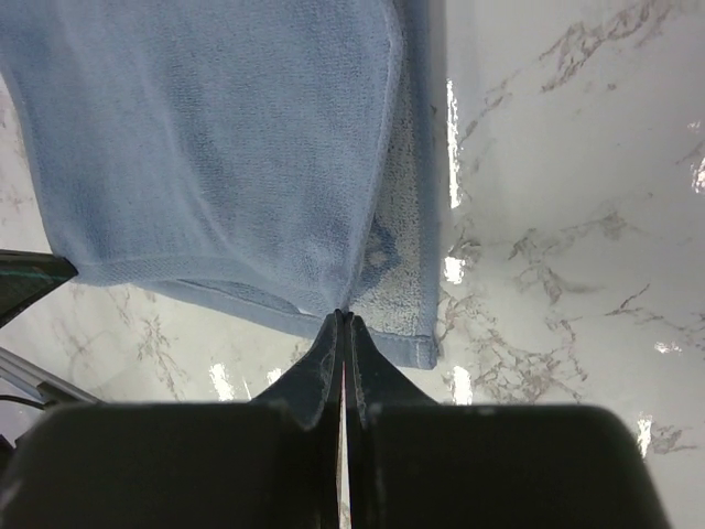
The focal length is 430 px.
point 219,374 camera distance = 30.9 centimetres
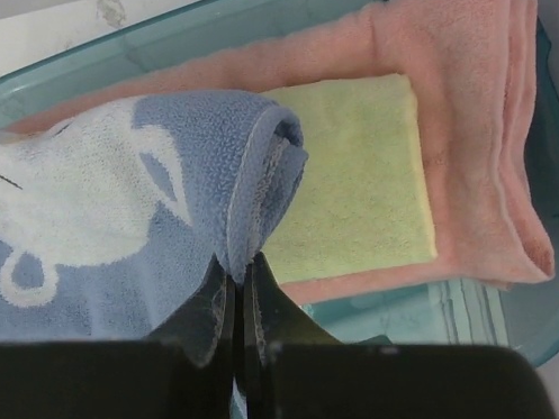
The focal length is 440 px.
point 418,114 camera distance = 26.6 centimetres
